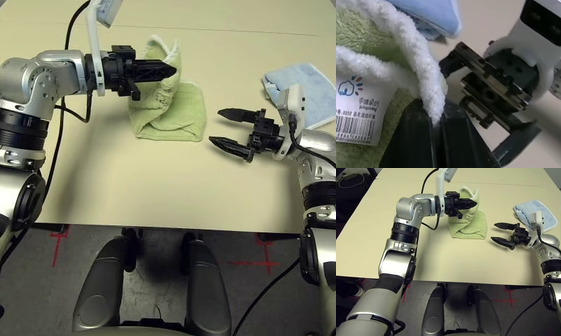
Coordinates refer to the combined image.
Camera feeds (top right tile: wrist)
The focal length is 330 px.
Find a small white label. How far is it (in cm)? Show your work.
Position in the image: (356, 109)
Edge pixels: (350, 142), (364, 78)
Size in pixels = √((364 − 350)² + (142 − 78)²) = 66 px
True size ≈ 2.8 cm
Distance from the camera = focal length × true size / size in pixels = 330 × 2.8 / 66 = 14.0 cm
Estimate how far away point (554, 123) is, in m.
0.410
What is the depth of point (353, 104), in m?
0.142
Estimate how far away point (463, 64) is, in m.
0.295
